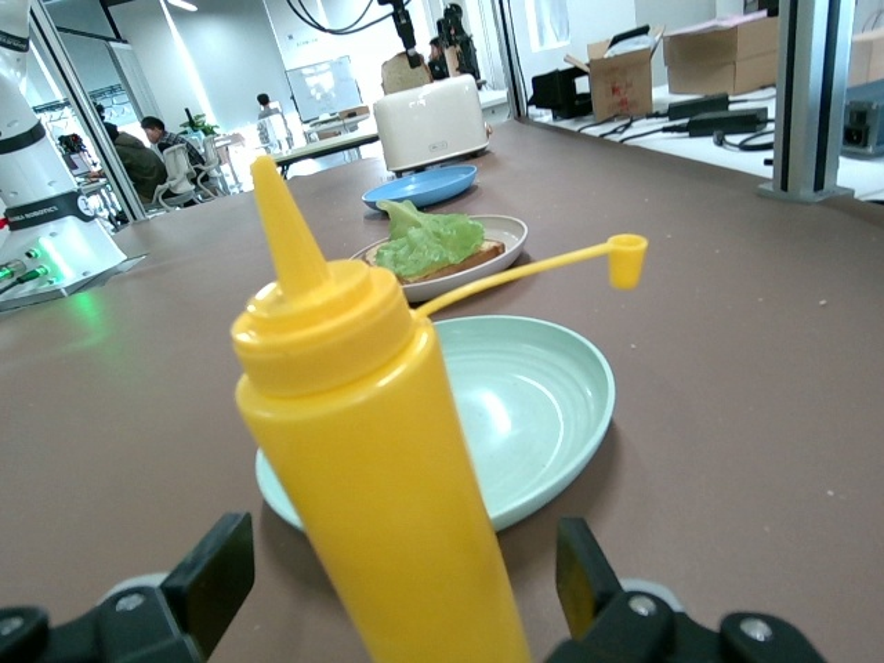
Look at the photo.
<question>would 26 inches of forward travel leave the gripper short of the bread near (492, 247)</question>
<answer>No.</answer>
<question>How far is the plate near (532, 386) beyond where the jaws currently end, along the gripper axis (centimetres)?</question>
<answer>15.6 centimetres.</answer>
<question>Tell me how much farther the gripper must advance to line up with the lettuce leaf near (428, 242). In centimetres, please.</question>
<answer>37.3 centimetres.</answer>
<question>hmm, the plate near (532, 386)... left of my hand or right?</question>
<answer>Right.</answer>
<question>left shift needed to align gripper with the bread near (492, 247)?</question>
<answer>No.</answer>
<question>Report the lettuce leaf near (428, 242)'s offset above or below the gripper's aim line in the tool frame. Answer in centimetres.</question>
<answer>Up by 10.7 centimetres.</answer>
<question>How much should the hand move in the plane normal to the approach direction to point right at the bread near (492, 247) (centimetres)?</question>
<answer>Right by 6.0 centimetres, up by 10.2 centimetres.</answer>
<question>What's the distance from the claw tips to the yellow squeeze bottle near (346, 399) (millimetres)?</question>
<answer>79 millimetres.</answer>
